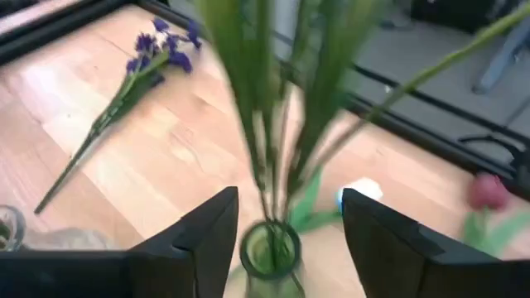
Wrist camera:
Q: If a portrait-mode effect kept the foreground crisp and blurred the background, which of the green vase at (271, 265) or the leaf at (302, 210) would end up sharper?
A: the green vase
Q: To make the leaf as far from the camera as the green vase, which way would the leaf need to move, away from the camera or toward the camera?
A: toward the camera
